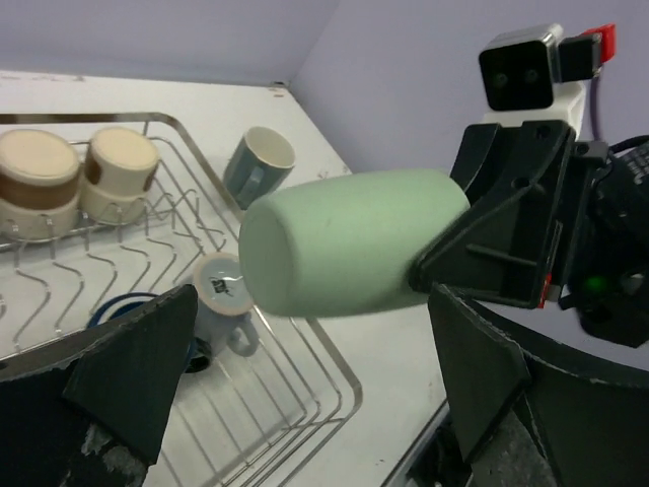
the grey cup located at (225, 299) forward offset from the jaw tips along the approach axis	12 cm.
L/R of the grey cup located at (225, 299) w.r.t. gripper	Left.
